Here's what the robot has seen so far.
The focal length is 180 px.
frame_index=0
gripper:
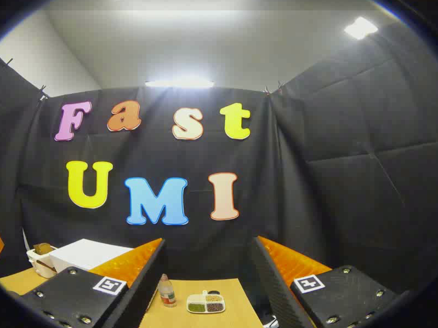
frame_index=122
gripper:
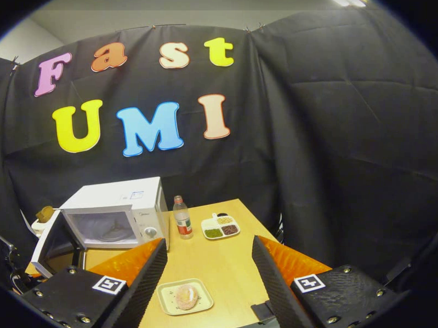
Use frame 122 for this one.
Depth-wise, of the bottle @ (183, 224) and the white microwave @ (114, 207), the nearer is the white microwave.
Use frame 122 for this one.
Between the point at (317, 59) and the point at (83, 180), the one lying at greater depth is the point at (83, 180).
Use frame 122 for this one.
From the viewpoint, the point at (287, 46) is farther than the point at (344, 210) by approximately 0.1 m.
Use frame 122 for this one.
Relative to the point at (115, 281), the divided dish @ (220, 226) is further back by 0.6 m.
